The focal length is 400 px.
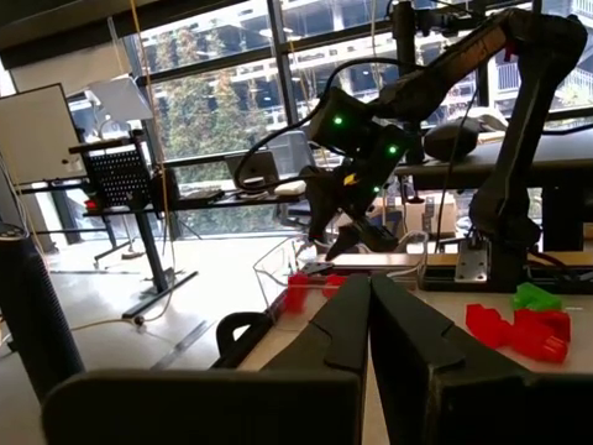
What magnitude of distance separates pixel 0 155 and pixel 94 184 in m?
2.018

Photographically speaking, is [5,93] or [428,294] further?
[5,93]

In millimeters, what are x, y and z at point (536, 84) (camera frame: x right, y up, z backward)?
(343, 197, -548)

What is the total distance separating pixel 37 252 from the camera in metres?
1.226

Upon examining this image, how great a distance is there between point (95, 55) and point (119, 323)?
2448mm

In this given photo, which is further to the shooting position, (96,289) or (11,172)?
(11,172)

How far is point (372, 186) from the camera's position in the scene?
0.534 m

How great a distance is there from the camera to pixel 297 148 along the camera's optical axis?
2908mm

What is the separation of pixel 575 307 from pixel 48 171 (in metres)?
4.180

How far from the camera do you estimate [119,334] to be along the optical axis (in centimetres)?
256.6

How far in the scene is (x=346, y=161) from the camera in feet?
1.799

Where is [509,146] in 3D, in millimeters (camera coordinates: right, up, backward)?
(323, 115, -584)

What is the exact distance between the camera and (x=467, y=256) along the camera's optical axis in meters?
0.712

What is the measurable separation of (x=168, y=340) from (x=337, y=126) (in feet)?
7.197

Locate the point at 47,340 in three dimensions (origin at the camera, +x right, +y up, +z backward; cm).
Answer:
(-74.4, -35.4, -123.3)

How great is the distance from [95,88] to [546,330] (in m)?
3.951

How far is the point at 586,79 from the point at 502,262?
9.967 ft

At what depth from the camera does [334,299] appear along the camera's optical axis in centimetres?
8.8

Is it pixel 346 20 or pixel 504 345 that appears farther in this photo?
pixel 346 20

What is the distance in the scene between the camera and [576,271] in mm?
595

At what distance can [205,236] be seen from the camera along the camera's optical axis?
3.744 m

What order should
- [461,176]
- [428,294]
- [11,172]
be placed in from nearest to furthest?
[428,294]
[461,176]
[11,172]

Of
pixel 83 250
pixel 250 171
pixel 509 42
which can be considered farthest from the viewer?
pixel 83 250
